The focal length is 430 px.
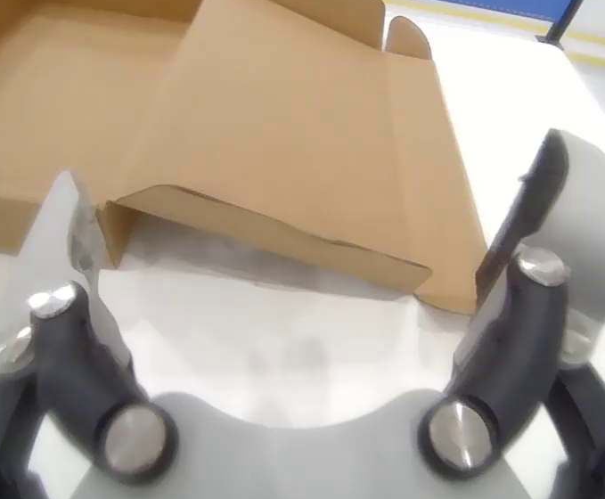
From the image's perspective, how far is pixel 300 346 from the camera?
11.22 inches

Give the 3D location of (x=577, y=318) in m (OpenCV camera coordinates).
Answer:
(0.048, 0.012, 0.078)

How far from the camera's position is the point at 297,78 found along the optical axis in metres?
0.367

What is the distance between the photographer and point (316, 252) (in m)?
0.254

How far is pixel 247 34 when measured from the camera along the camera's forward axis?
369 millimetres

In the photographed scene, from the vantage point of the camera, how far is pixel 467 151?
0.408m

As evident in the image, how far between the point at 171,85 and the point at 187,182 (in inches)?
3.38

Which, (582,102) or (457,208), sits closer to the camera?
(457,208)

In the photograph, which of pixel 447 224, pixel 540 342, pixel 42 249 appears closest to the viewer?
pixel 540 342

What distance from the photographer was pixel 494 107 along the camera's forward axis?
453 millimetres

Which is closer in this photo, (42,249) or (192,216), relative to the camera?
(42,249)

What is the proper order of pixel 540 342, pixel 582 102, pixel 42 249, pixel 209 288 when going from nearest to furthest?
1. pixel 540 342
2. pixel 42 249
3. pixel 209 288
4. pixel 582 102

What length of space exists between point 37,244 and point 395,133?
0.346 m

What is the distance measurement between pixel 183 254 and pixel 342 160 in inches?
5.48

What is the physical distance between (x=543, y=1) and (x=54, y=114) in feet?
8.844

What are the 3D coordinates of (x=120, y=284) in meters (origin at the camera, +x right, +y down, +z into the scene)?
(-0.119, 0.022, 0.287)

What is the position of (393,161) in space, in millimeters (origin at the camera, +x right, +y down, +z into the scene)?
(76, -75, 368)

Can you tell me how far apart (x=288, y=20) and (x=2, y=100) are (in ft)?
0.911

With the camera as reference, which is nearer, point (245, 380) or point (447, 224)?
point (245, 380)

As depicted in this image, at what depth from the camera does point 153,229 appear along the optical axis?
0.310m

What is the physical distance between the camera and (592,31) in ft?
7.552

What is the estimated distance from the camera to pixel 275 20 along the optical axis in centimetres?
40.1

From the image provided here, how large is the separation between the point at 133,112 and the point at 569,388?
37.8 cm
